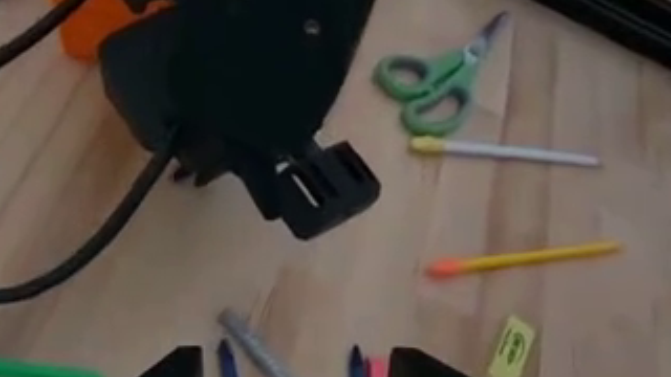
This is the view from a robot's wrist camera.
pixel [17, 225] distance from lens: 36 cm
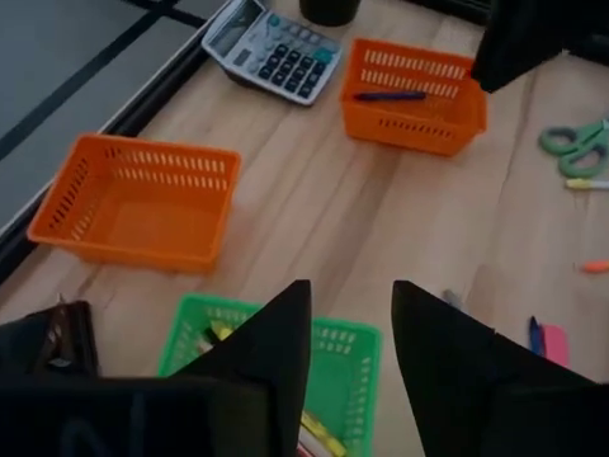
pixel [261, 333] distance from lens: 7 cm
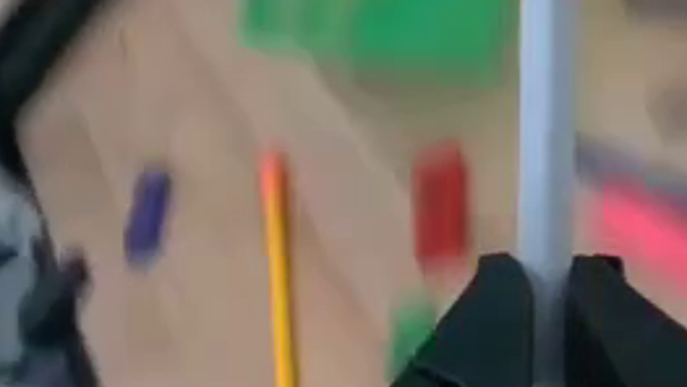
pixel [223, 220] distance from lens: 44 cm
